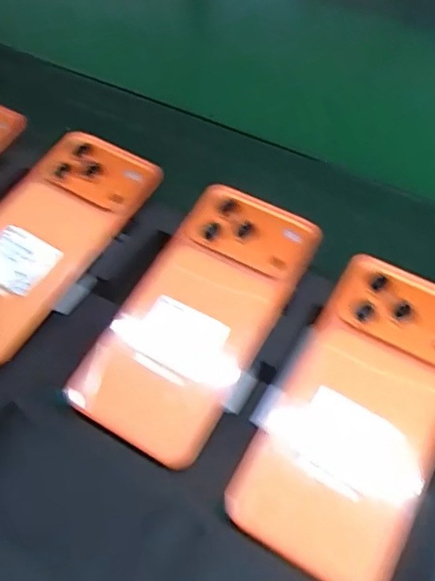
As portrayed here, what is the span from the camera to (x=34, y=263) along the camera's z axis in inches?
13.74

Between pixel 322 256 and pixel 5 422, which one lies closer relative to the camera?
pixel 5 422

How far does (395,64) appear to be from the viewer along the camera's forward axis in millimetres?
762

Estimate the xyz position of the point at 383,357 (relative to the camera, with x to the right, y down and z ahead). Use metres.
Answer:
(0.090, 0.036, 0.295)

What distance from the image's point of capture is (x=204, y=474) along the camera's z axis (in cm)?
28.5

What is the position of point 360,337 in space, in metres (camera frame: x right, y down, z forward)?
(0.079, 0.026, 0.301)

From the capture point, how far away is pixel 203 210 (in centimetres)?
34.8

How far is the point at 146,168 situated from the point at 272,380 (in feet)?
0.546

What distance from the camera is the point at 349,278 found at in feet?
1.035

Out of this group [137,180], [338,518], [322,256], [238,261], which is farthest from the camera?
[322,256]

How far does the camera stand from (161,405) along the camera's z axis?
303mm

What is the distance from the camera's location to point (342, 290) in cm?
31.3

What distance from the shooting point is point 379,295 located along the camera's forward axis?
306 millimetres

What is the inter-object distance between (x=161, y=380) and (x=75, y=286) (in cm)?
8.7

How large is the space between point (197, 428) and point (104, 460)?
0.049 metres

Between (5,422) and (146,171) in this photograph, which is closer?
(5,422)

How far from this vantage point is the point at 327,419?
0.947ft

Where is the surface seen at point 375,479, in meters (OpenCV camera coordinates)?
(0.076, 0.090, 0.268)

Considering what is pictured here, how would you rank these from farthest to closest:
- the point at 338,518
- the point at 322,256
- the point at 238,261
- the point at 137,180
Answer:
the point at 322,256, the point at 137,180, the point at 238,261, the point at 338,518

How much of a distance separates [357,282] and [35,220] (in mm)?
210

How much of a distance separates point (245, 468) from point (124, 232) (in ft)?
0.536

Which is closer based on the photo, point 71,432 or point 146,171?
point 71,432

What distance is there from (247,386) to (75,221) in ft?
0.505
